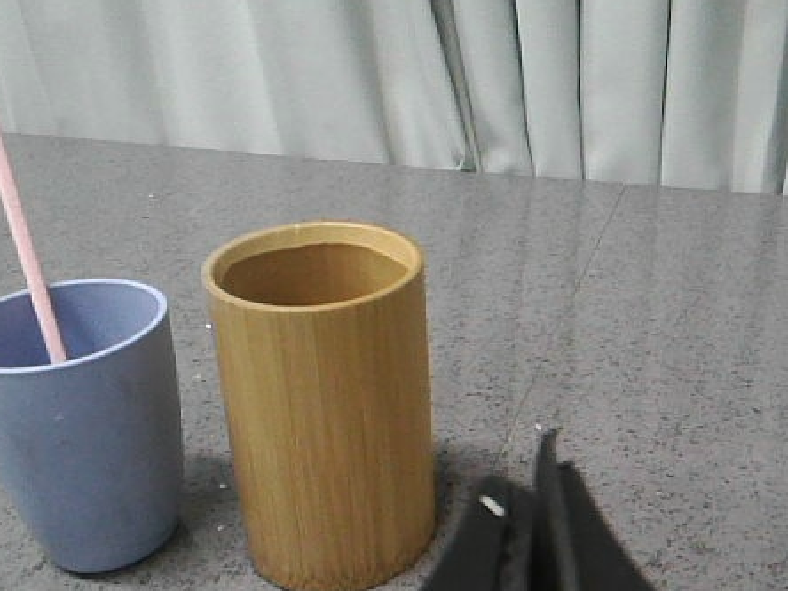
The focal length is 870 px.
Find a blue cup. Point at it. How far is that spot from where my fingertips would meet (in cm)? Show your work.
Where the fingertips would meet: at (535, 540), depth ≈ 11.7 cm
Blue cup: at (82, 435), depth ≈ 32.5 cm
Forward = object depth − fingertip depth = 32.5 − 11.7 = 20.8 cm
Right of the fingertips ≈ -16.2 cm
Down from the fingertips ≈ 1.8 cm
Straight-line distance = √(forward² + right² + down²) = √(20.8² + (-16.2)² + 1.8²) = 26.4 cm
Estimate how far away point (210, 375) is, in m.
0.508
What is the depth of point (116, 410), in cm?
33.0
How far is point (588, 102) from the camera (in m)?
0.787
